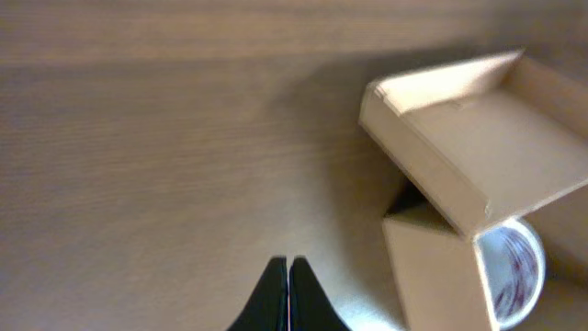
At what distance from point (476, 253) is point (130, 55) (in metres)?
0.295

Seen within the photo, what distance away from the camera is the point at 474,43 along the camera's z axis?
13.45 inches

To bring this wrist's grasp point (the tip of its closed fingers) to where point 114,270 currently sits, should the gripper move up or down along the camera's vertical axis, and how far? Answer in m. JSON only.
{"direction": "down", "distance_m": 0.044}

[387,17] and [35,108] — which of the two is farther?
[387,17]

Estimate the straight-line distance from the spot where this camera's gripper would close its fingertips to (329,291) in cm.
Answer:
20.2

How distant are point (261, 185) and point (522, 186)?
0.697 ft

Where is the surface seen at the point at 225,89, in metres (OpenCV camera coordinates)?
(-0.059, -0.064, 0.250)

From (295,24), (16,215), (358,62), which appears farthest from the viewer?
(358,62)

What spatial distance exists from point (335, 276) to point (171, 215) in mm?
156

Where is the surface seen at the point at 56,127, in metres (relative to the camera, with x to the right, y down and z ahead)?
(-0.171, -0.028, 0.212)

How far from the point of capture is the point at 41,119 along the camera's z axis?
0.686 ft

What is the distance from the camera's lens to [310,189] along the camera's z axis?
0.272 metres

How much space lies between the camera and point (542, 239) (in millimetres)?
344

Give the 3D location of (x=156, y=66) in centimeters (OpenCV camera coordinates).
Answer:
(-10.9, -7.8, 23.4)

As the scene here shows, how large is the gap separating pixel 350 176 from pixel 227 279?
0.144m

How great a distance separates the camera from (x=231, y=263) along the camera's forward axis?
24.9cm

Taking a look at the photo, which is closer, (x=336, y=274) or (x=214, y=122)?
(x=214, y=122)

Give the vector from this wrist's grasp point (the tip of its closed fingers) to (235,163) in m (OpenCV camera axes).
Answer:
(-0.049, -0.036, 0.156)

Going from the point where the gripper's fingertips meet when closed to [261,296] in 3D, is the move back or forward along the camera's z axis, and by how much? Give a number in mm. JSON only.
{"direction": "back", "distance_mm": 29}

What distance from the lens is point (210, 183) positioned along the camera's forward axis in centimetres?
24.5

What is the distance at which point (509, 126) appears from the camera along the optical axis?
29.1 centimetres

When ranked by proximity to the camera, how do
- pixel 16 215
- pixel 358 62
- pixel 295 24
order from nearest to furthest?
pixel 16 215, pixel 295 24, pixel 358 62

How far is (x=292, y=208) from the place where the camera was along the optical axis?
26.7cm

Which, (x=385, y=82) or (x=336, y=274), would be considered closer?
(x=385, y=82)

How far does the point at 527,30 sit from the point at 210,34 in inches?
15.28

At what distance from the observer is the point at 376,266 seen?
0.962ft

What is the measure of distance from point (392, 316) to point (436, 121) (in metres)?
0.199
